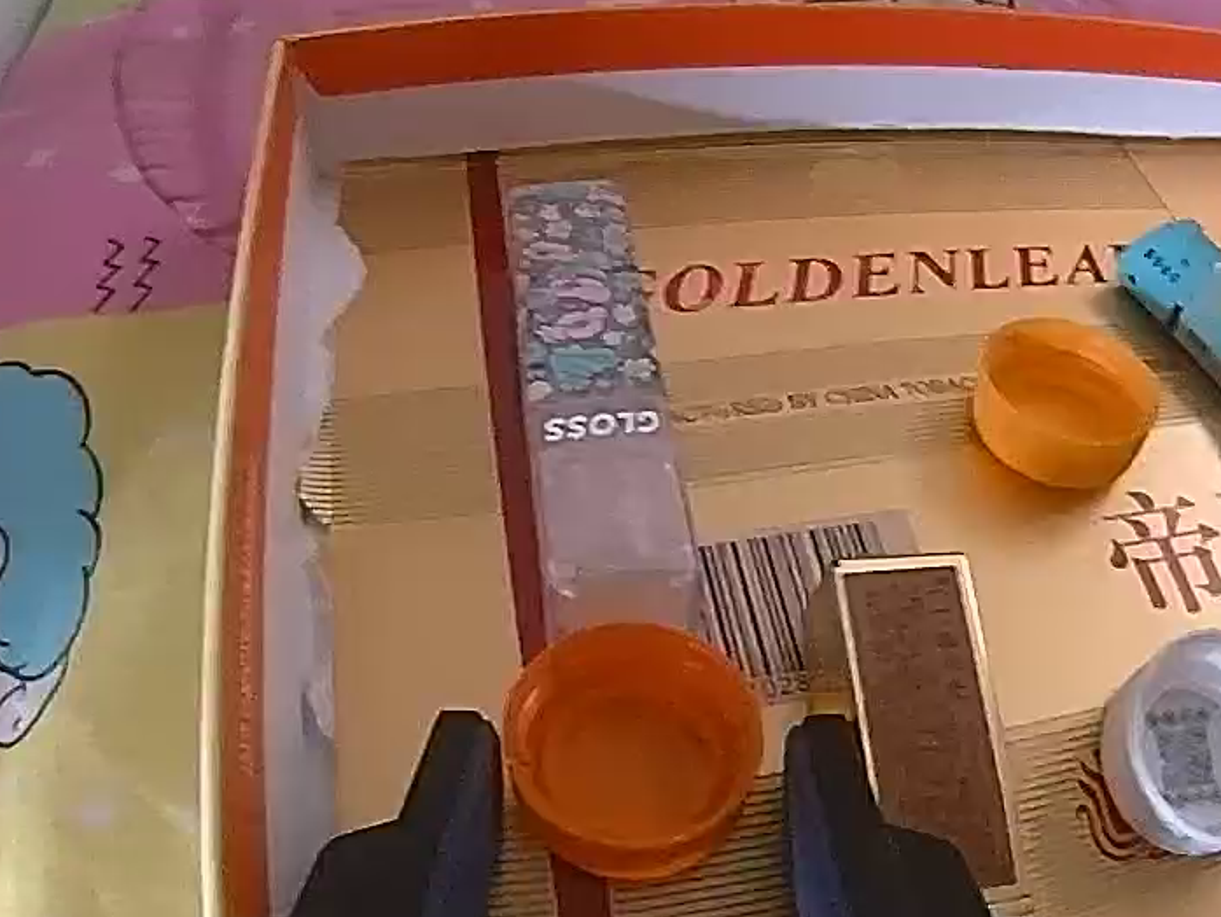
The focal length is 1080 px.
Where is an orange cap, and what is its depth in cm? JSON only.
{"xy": [634, 774], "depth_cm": 12.3}
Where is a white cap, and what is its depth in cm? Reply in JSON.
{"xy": [1202, 746], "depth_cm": 12.8}
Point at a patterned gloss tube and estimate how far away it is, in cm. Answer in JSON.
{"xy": [599, 385], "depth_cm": 14.7}
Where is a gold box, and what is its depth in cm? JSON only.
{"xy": [926, 700], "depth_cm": 12.4}
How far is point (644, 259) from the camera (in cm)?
19.3
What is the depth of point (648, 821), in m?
0.121
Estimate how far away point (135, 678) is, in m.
0.139
